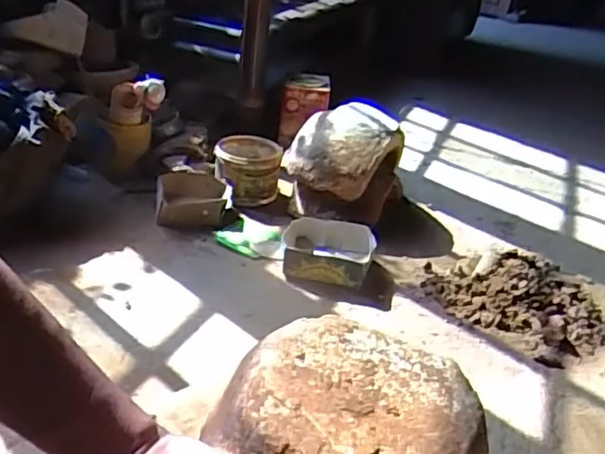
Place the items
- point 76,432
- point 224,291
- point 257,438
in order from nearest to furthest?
point 76,432
point 257,438
point 224,291

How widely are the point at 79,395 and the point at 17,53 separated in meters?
1.640

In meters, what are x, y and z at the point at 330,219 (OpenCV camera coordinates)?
(0.069, -0.018, 1.489)

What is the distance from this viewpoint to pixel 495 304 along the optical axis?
4.218ft

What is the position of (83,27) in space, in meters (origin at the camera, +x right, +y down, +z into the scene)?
(-0.627, -0.572, 1.748)

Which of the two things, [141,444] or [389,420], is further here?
[389,420]

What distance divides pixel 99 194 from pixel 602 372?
1.314m

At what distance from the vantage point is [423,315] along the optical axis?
129.8 cm

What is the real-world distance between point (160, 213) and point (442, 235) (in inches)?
30.13

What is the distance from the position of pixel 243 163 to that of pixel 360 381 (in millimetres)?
1167

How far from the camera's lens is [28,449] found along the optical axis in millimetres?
902

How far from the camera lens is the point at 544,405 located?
1.084 meters

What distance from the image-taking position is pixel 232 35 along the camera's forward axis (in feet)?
6.548

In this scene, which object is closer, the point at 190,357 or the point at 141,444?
the point at 141,444

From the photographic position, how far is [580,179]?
2005 millimetres

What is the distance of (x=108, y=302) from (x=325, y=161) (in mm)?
624

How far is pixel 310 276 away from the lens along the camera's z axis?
4.459ft

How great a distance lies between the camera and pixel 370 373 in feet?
1.710

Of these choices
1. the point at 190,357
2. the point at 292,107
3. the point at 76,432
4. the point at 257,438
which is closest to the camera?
the point at 76,432

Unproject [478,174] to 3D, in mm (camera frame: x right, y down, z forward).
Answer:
(581, -172, 2006)

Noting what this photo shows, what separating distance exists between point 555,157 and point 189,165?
1.237 metres

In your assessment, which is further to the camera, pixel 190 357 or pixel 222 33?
pixel 222 33

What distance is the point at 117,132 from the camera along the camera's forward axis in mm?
1708
